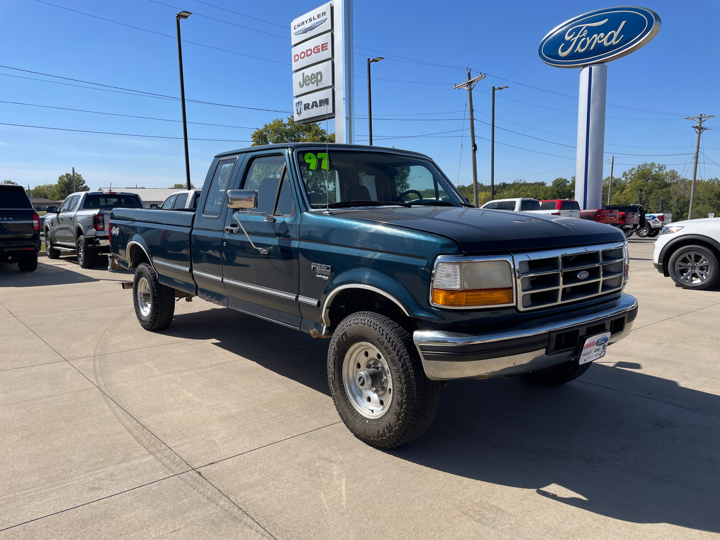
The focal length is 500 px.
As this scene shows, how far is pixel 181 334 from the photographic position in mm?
6250

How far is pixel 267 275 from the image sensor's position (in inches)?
163

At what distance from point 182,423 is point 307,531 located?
1.60m

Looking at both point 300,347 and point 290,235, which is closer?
point 290,235

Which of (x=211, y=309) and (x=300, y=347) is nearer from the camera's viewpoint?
(x=300, y=347)

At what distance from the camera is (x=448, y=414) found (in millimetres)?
3881

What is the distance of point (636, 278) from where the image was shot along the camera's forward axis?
11188 mm

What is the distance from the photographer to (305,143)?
4.13 m

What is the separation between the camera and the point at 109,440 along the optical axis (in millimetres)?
3381

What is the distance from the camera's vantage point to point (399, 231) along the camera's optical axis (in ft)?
10.1

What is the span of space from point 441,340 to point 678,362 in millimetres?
3637

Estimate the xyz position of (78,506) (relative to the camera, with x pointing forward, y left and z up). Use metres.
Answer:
(2.64, 1.48, -1.24)

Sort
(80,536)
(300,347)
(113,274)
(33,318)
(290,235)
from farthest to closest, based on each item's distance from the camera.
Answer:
(113,274)
(33,318)
(300,347)
(290,235)
(80,536)

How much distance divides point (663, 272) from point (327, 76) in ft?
26.9

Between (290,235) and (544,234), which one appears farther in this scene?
(290,235)

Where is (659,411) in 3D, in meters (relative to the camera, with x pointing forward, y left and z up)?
(3.91, -2.32, -1.10)

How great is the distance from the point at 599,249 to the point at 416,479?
193 centimetres

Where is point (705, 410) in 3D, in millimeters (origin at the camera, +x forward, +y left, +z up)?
(3936, -2701, -1098)

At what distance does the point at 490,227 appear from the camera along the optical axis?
3.12 metres

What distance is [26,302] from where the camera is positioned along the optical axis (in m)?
8.33

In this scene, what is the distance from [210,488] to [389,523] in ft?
3.37

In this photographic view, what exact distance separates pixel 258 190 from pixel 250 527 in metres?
2.84

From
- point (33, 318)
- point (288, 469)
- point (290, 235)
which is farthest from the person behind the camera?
point (33, 318)
